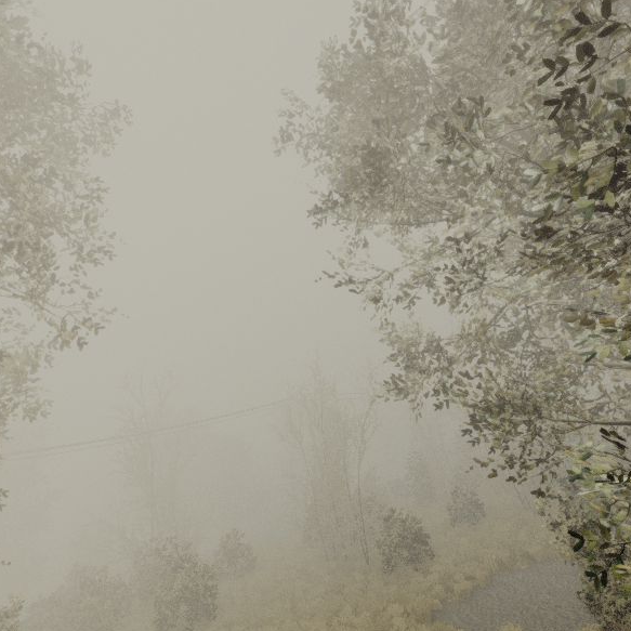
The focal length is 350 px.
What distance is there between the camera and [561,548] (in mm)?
8619

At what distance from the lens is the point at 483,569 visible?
1519 cm

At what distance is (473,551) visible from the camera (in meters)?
16.3

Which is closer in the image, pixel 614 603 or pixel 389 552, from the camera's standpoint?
pixel 614 603

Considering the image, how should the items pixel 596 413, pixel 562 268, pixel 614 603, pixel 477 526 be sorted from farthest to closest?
pixel 477 526 → pixel 596 413 → pixel 614 603 → pixel 562 268

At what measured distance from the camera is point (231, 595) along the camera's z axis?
1962cm

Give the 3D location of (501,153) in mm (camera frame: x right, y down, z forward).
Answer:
(2428, -2135, 4543)

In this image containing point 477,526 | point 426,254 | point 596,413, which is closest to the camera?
point 426,254

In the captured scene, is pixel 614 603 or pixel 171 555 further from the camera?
pixel 171 555

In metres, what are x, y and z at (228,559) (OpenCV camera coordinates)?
(-5.72, 15.90, 23.06)

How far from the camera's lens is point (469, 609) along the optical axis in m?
12.2

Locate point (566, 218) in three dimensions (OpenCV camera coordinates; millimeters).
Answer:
(4172, -1638, 5853)

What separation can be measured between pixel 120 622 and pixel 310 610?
41.1ft

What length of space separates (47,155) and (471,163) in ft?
34.1

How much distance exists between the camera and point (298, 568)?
21127mm

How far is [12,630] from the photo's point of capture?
9.98 m

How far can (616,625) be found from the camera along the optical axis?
8735 millimetres

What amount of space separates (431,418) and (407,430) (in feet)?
109

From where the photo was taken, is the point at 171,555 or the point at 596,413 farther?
the point at 171,555

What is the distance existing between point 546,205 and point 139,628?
24937 mm
